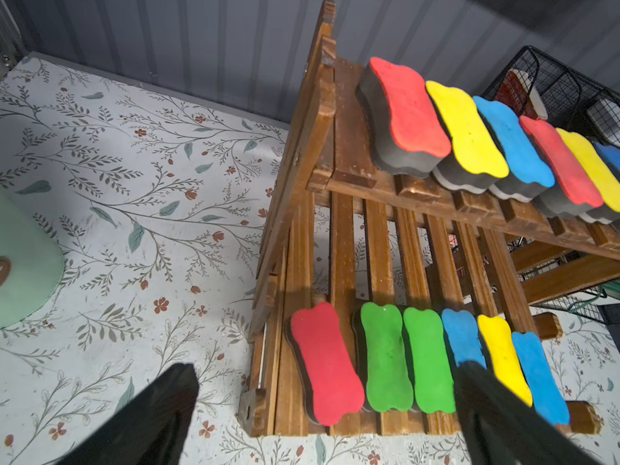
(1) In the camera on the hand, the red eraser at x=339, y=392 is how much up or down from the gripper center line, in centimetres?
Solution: down by 8.8 cm
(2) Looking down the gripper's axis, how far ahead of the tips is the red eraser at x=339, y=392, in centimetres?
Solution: about 5.0 cm
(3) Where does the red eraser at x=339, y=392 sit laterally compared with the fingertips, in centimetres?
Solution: right by 1.2 cm
